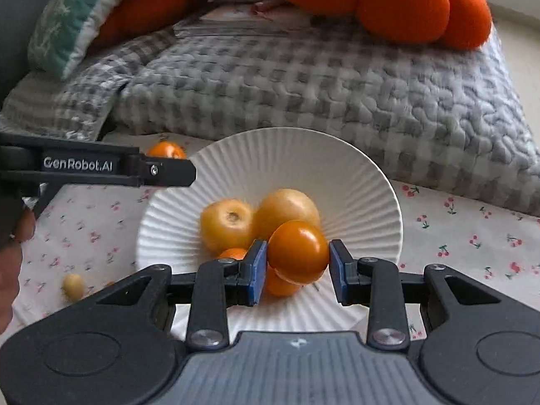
(1) To get the cherry-print cloth near (533,252) over to the big yellow fruit near (284,205), would it have to go right or left in the image? Answer in JSON.
Solution: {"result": "left"}
(2) Direction check: does moving the round orange fruit near (298,257) to the cherry-print cloth near (533,252) mean going left or right in the image? Answer in JSON.
Solution: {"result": "right"}
(3) In the robot's view, is the round orange fruit near (298,257) narrower than 12 mm? Answer in JSON.
Solution: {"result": false}
(4) What camera-frame translation would place the big yellow fruit near (284,205) exactly where the white ribbed plate near (245,166) is (left/right, up/down, forward/back)? Use millimetres. Positive means right and down and forward. Answer in JSON.
Solution: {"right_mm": -39, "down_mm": -32, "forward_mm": 58}
(5) The white ribbed plate near (245,166) is the goal: which vertical direction on screen gets the cherry-print cloth near (533,252) there? Answer in JSON.
Solution: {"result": "up"}
(6) depth check: moving the round orange fruit near (298,257) to the white ribbed plate near (245,166), does it go closer to the camera or farther from it? Answer in JSON.
Solution: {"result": "farther"}
(7) If someone dragged the round orange fruit near (298,257) to the cherry-print cloth near (533,252), would that drag bring the object closer to the camera or farther from it? Answer in JSON.
Solution: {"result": "farther"}
